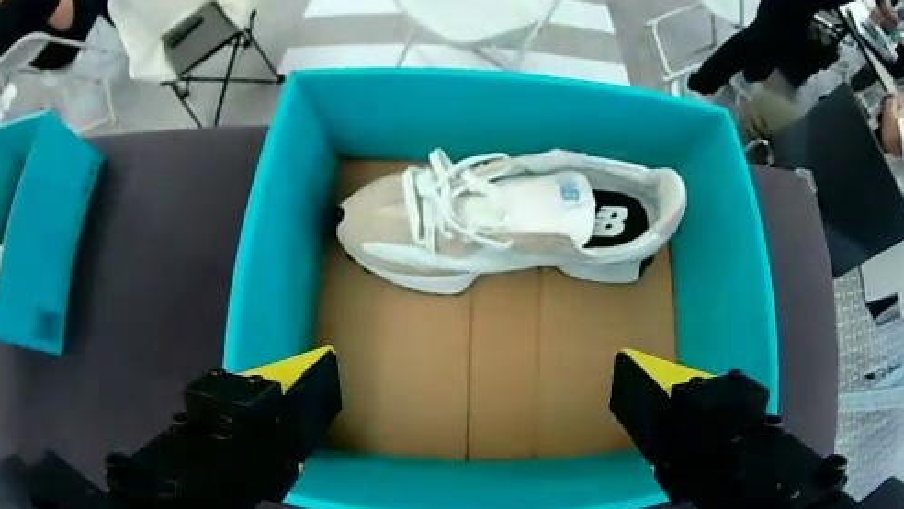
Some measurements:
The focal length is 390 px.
**To reach the shoe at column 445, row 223, does the black insole need to go left or right, judging by the image?**
left

**Is the shoe too wide to be grasped by fingers that can open only to 200 millimeters?**
no

**How do I get the shoe at column 445, row 223 to the location of the tongue at column 555, row 203? Answer in camera directions: left/right, up/down, forward/back. (in millimetres) Roughly is fine.**
81 millimeters right, 15 millimeters up and 5 millimeters forward

